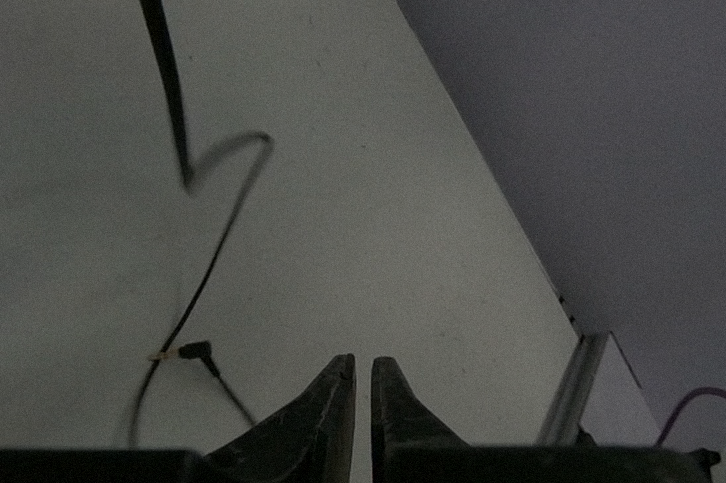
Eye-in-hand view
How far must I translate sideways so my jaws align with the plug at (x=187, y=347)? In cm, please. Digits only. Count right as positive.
-9.1
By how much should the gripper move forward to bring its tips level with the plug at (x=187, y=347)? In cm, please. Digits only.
6.4
